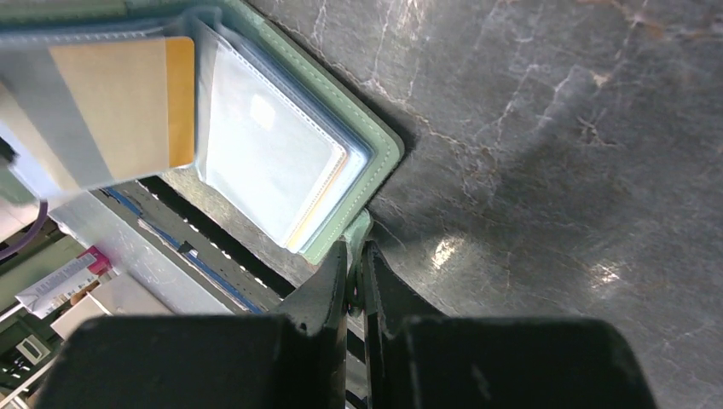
- Range to the point at [401, 289]?
- 9.4 centimetres
- depth of the point at [299, 118]
- 11.8 centimetres
- What is the distance between the point at [401, 289] and the point at [177, 256], measured point to point?
- 31.8 centimetres
- Between the point at [344, 186] and the point at [655, 235], which is further from where the shot was taken?
- The point at [344, 186]
- Range to the point at [670, 337]?
- 9.9 centimetres
